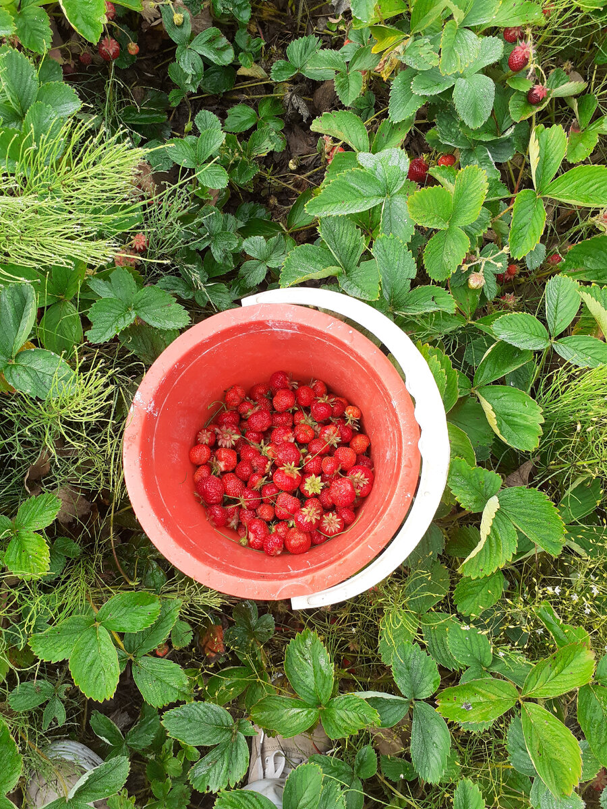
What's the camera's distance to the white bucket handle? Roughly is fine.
around 53 cm
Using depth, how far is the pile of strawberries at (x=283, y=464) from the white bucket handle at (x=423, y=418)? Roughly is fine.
around 14 cm
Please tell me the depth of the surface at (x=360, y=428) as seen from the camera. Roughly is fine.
around 63 cm
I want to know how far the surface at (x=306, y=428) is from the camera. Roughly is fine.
around 61 cm
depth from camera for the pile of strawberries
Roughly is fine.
around 61 cm
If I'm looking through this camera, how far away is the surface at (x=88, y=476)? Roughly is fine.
around 66 cm
